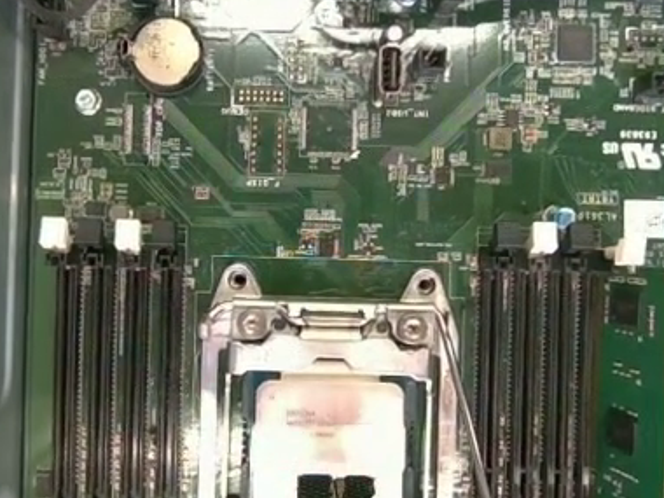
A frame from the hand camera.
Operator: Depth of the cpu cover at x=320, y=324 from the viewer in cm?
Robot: 20.1
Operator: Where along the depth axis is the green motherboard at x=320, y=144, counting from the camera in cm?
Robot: 20.7
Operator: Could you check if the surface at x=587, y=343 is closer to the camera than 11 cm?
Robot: no
